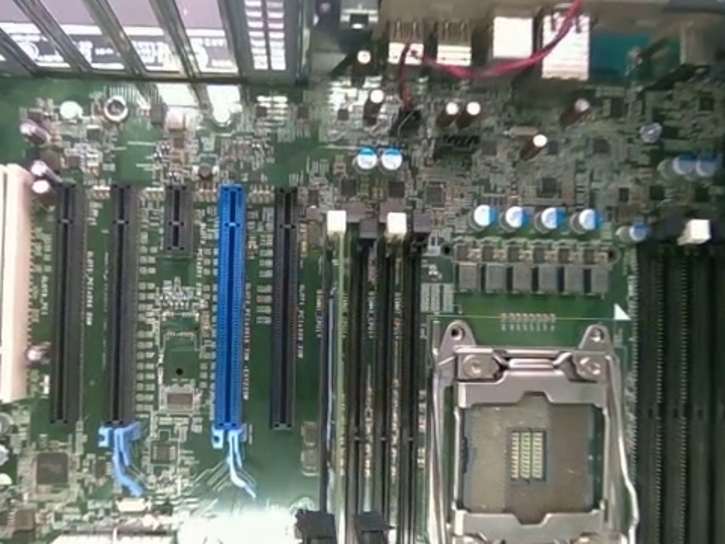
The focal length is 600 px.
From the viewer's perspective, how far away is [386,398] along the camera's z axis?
229 mm

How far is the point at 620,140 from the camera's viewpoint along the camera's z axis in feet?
0.826

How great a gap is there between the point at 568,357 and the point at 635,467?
0.053 meters

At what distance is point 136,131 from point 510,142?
0.484 ft

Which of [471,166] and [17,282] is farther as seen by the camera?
[471,166]

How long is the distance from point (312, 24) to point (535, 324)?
13.9 centimetres

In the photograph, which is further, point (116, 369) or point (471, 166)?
point (471, 166)

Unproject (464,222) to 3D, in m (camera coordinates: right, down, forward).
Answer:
(0.040, -0.019, 0.240)

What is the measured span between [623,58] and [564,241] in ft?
0.252

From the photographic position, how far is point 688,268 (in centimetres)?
24.6

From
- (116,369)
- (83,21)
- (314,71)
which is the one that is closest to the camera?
(83,21)

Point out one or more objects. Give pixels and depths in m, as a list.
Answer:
- CPU socket (529, 448): 0.233 m
- motherboard (45, 470): 0.212 m

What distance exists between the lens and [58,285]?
0.213 m

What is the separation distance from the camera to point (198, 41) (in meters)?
0.203

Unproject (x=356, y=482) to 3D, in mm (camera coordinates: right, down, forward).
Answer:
(-2, 81, 224)

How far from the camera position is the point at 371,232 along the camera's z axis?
0.215 m

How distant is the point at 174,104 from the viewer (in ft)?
0.757

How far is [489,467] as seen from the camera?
0.755 ft
